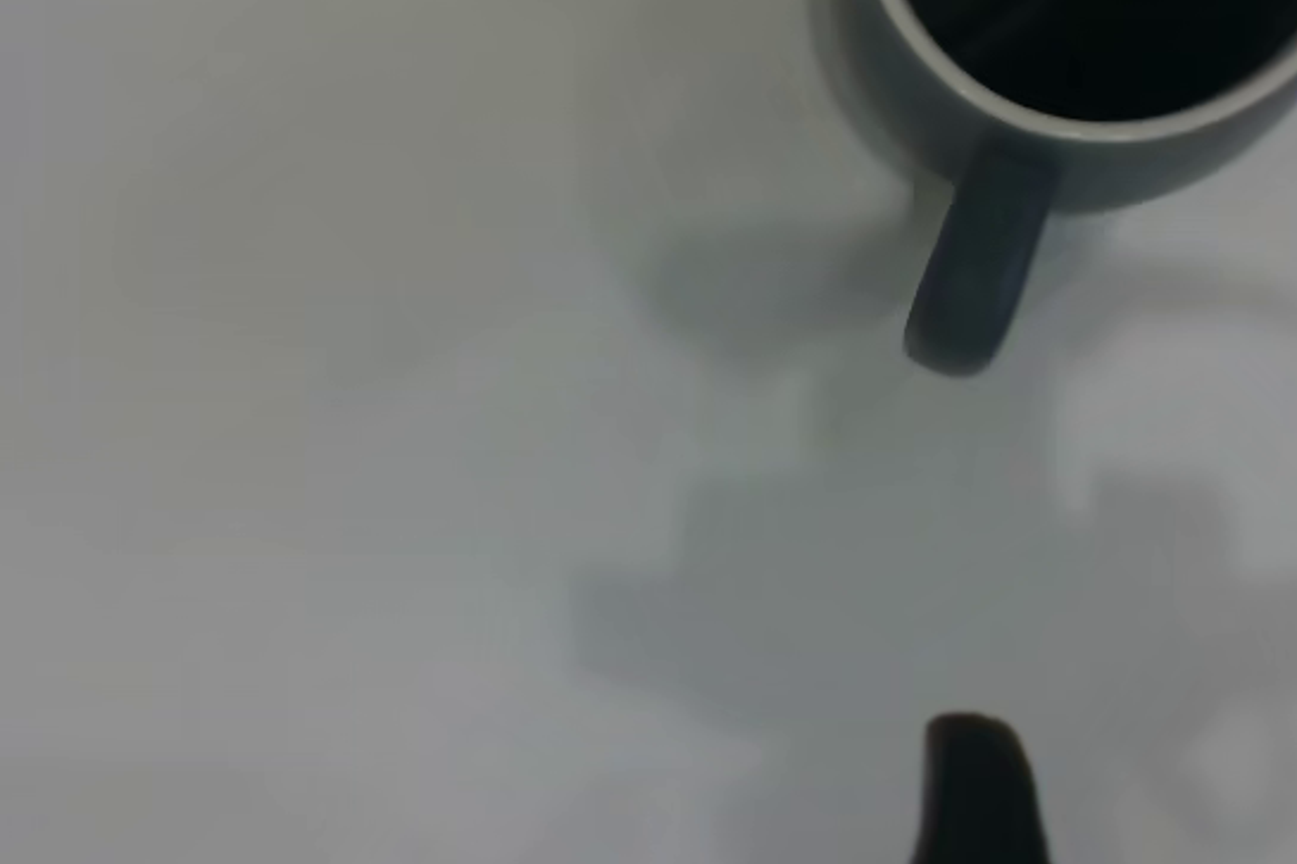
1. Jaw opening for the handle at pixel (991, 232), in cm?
About 1.4 centimetres
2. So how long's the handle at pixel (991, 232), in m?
About 0.035 metres
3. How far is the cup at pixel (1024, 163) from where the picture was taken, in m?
About 0.226 metres
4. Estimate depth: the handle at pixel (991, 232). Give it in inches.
About 8.9 inches
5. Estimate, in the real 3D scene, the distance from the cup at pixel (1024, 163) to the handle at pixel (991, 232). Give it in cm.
About 1.2 centimetres
